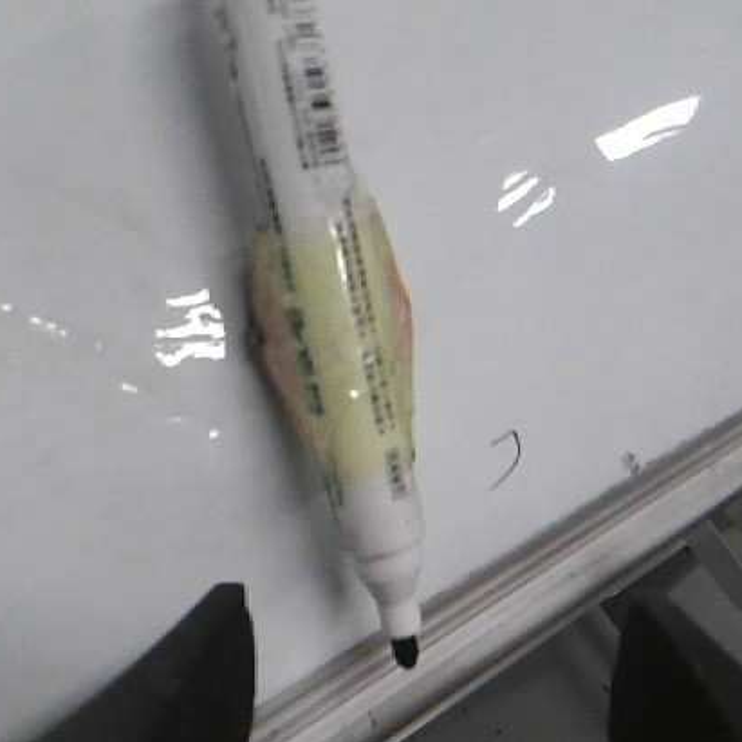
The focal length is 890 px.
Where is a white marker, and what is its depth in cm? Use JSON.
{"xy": [329, 298], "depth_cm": 15.3}
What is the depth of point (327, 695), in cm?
19.1
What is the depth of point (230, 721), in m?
0.097
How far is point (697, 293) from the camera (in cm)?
23.1
